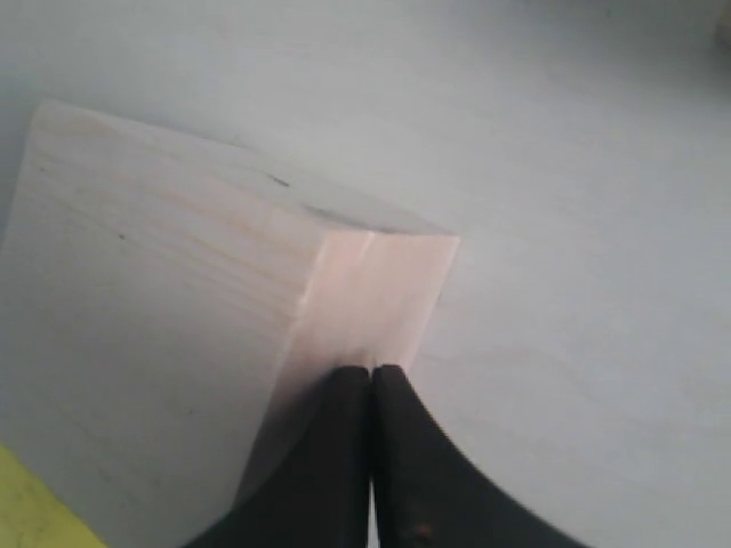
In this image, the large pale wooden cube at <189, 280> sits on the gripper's left.
